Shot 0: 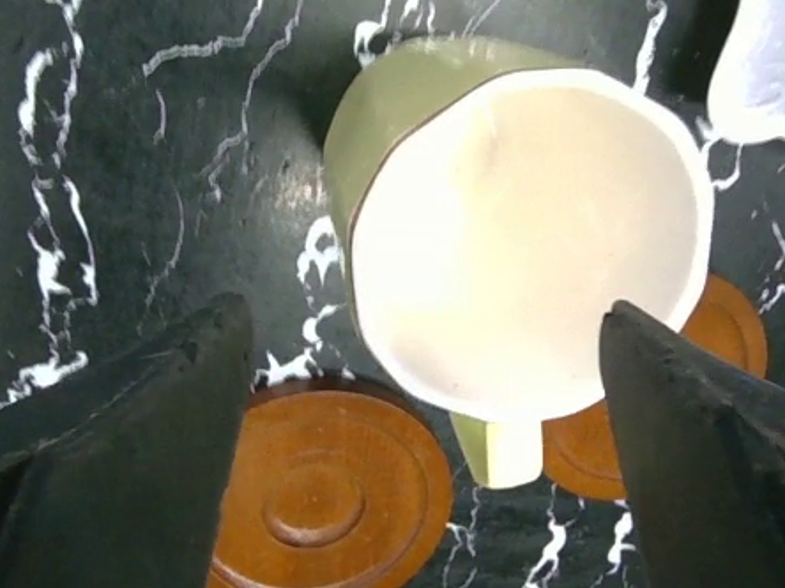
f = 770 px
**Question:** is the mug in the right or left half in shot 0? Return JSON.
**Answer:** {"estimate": "right"}

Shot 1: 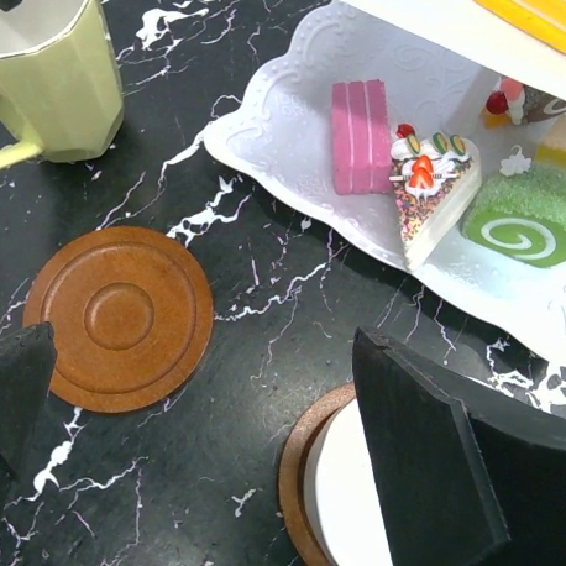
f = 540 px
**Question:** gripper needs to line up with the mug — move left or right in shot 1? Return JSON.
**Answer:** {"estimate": "left"}

